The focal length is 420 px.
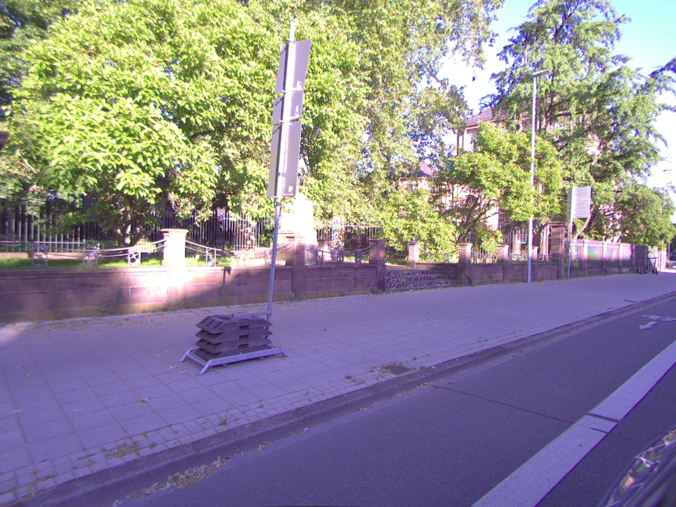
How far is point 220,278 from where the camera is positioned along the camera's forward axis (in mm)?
8410

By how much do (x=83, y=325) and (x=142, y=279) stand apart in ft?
4.66

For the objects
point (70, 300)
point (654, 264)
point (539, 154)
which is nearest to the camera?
point (70, 300)

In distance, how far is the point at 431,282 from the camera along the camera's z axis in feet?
46.9

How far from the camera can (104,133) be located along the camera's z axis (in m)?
5.65

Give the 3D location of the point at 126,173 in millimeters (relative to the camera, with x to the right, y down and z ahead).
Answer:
(-2981, -1081, 5731)

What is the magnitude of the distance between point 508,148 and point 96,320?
17.4 m

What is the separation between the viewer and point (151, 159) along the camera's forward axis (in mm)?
5880

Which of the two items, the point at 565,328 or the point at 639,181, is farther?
the point at 639,181

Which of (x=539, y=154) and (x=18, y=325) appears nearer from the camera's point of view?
(x=18, y=325)

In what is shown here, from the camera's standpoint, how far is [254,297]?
9.00 meters

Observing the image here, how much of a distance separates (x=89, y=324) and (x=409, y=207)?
1510cm

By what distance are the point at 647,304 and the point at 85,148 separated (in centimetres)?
1486

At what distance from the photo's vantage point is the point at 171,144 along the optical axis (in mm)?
6035

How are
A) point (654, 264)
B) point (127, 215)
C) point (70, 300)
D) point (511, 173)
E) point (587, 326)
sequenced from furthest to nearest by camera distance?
point (654, 264)
point (511, 173)
point (127, 215)
point (587, 326)
point (70, 300)

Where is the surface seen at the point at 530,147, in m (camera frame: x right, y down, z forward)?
(8.05, -4.27, 18.08)

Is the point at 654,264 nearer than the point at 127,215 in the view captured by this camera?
No

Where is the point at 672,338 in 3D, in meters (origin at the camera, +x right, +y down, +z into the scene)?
(5.78, 1.41, 7.66)

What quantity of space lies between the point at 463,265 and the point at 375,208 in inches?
890

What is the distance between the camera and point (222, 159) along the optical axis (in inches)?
426

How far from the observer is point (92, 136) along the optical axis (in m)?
5.46

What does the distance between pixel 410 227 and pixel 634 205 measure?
81.9 feet

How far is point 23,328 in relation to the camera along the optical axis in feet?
18.8
